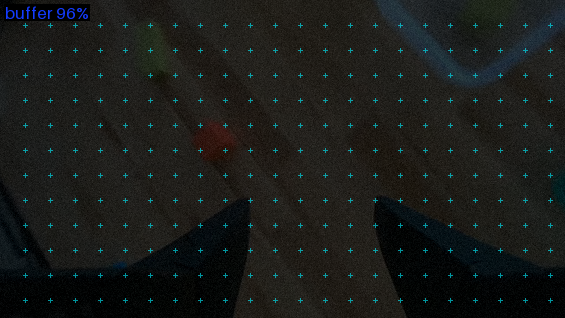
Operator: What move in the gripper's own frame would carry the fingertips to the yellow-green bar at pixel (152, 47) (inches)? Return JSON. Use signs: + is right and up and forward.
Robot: {"right_in": -6.7, "up_in": 2.5, "forward_in": 10.4}
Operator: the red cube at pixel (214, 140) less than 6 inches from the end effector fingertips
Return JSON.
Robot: {"result": false}
